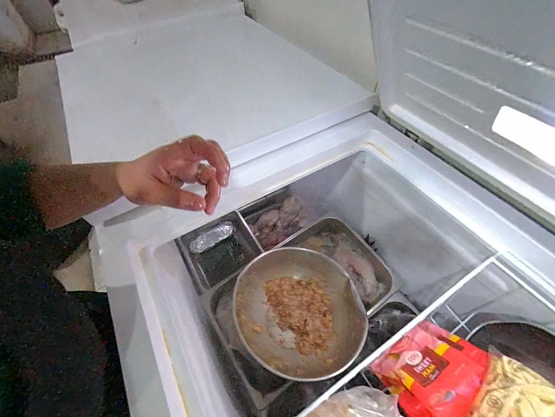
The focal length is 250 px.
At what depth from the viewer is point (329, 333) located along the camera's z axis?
68.2 centimetres

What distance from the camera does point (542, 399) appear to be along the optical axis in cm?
36.0

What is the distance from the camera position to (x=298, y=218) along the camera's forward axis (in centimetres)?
119.1

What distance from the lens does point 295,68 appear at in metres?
0.830

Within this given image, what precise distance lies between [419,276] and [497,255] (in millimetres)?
264

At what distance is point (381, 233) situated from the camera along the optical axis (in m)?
0.808

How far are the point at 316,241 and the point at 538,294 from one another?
55.9 centimetres

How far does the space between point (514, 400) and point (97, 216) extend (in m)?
0.758

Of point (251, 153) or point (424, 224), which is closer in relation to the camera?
point (251, 153)

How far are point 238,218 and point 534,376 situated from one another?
922 mm

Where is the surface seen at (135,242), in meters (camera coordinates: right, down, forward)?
(-0.280, 0.066, 0.498)

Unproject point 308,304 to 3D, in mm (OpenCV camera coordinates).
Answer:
(91, 281, 737)

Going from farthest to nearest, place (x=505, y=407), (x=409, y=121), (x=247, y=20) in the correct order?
(x=247, y=20) > (x=409, y=121) > (x=505, y=407)

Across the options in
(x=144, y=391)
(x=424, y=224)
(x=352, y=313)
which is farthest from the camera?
(x=352, y=313)

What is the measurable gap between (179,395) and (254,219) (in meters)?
0.898

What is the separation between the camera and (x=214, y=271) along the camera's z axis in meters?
1.041

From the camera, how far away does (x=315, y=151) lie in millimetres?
618

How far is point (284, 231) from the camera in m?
1.218

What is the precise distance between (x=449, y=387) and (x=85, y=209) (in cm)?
60.4

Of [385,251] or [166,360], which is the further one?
[385,251]

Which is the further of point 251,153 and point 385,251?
point 385,251

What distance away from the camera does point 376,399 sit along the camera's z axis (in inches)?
15.08

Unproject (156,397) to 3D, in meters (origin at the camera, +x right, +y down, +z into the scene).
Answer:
(-0.158, 0.247, 0.331)
